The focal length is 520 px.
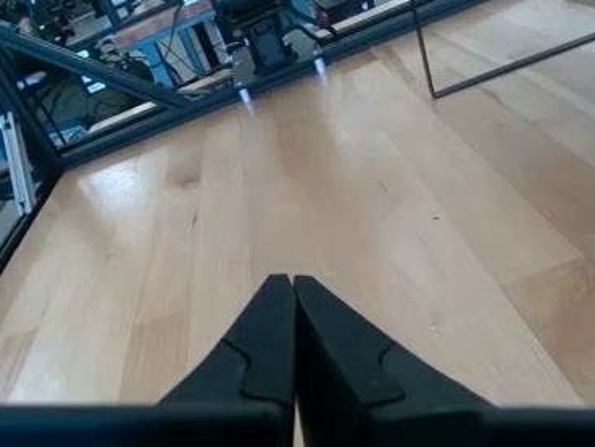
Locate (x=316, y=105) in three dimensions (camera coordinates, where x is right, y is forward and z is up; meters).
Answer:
(0.020, 0.608, 0.136)

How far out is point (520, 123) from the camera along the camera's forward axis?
0.428m

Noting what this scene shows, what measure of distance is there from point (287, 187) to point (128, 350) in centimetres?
19.9

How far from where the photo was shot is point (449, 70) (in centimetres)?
55.8

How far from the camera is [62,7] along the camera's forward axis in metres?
1.975

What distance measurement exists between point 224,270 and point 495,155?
22.0 cm

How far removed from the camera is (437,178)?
40.6 cm

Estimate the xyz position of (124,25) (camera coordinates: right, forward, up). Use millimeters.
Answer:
(-670, 1952, 769)

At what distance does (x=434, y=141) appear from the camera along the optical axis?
452mm

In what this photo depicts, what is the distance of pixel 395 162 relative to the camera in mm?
443

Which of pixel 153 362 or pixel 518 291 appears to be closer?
pixel 518 291

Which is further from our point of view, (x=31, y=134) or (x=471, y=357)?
(x=31, y=134)

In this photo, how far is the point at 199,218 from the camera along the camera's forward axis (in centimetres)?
48.0

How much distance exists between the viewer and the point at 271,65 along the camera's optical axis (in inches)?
27.85

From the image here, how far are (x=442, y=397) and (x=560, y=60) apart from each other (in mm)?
508

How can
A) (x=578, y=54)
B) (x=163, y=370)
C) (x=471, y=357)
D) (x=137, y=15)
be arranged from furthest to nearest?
(x=137, y=15), (x=578, y=54), (x=163, y=370), (x=471, y=357)

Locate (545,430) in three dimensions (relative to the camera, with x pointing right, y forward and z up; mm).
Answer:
(16, 37, -14)

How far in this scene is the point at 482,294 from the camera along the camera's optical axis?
0.299 m

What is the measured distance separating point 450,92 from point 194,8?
147.0cm

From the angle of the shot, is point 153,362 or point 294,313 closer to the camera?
point 294,313

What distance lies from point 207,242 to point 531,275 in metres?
0.247

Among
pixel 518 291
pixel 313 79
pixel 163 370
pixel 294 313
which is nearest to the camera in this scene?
pixel 294 313

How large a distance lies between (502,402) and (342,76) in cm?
48.6
